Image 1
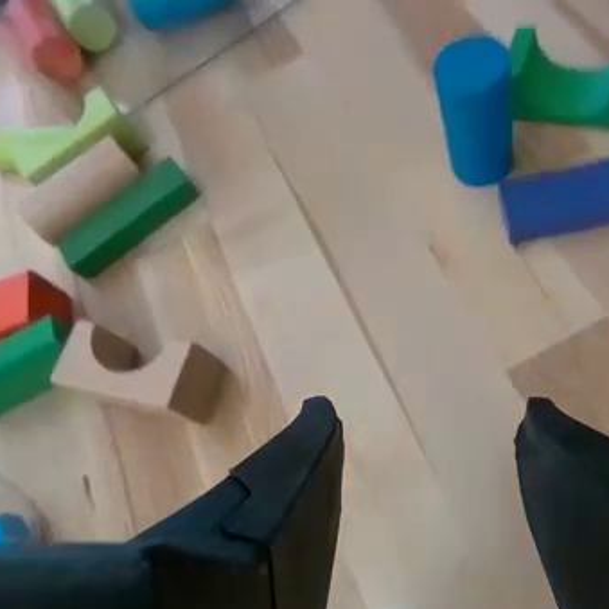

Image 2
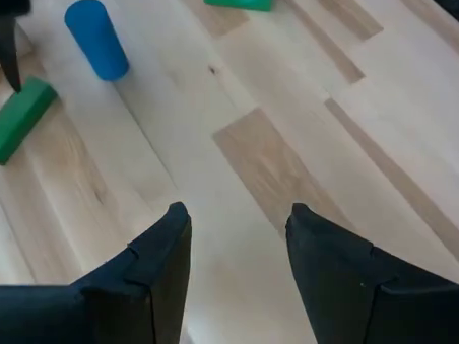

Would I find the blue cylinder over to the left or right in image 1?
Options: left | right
right
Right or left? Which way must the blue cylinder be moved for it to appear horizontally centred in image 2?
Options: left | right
right
